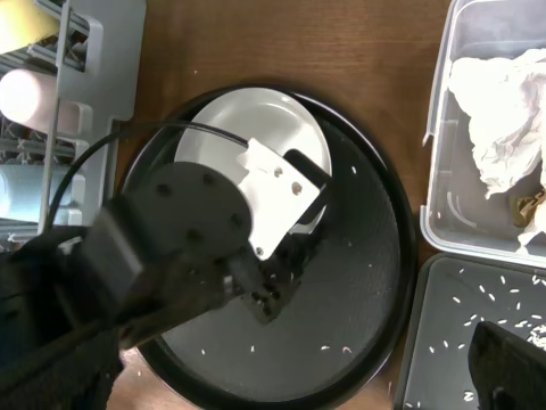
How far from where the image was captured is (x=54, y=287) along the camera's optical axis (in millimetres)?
202

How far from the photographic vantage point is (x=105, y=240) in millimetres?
162

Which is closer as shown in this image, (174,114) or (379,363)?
(379,363)

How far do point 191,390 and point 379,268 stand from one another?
25.8cm

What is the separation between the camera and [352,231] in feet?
1.222

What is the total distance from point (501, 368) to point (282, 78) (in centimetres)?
37.9

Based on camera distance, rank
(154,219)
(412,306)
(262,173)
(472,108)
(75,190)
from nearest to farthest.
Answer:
(154,219) < (262,173) < (472,108) < (412,306) < (75,190)

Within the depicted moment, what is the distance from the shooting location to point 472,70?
30.6 centimetres

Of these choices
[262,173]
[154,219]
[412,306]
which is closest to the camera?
[154,219]

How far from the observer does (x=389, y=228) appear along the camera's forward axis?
0.358 m

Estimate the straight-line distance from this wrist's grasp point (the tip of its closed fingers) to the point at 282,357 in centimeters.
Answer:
32.8

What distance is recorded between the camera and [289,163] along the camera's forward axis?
9.71 inches

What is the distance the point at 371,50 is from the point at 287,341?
31.8cm

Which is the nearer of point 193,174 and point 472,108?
point 193,174

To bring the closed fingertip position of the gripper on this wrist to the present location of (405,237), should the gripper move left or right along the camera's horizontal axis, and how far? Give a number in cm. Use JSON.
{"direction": "right", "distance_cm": 12.2}

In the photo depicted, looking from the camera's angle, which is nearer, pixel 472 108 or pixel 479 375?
pixel 479 375

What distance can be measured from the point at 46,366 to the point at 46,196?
38.5 centimetres

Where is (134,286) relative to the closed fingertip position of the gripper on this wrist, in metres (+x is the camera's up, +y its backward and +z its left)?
(0.000, -0.064, 0.063)

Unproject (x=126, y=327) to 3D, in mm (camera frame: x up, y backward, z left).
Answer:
(-60, -185, 72)

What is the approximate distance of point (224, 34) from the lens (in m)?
0.441

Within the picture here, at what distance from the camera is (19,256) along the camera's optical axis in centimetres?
20.2

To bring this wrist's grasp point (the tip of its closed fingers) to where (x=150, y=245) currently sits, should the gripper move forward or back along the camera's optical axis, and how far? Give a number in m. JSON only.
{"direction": "forward", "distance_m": 0.065}

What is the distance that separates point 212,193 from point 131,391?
0.402 meters

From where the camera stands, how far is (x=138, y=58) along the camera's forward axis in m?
0.485

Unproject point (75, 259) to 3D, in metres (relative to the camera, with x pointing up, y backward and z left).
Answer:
(-0.027, -0.187, 0.097)

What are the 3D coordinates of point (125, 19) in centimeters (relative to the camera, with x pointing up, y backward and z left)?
(22.8, -46.0, 18.1)

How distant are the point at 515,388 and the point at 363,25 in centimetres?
38.1
